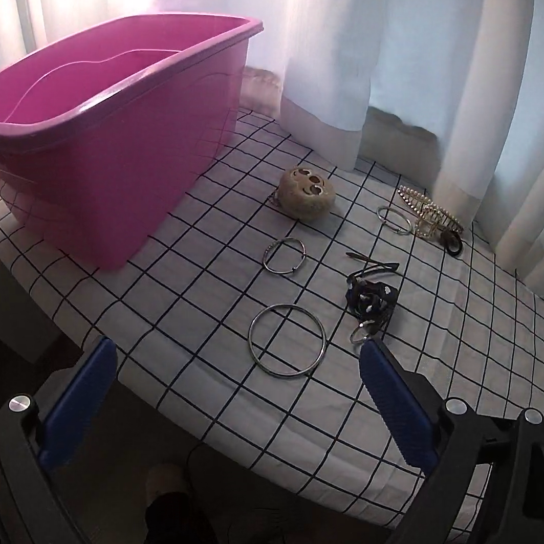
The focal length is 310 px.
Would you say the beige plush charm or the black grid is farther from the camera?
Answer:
beige plush charm
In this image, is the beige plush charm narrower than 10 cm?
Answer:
Yes.
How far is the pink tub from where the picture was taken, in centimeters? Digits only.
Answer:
17.7
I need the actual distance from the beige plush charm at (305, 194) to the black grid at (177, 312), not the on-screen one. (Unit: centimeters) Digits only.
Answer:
18.6
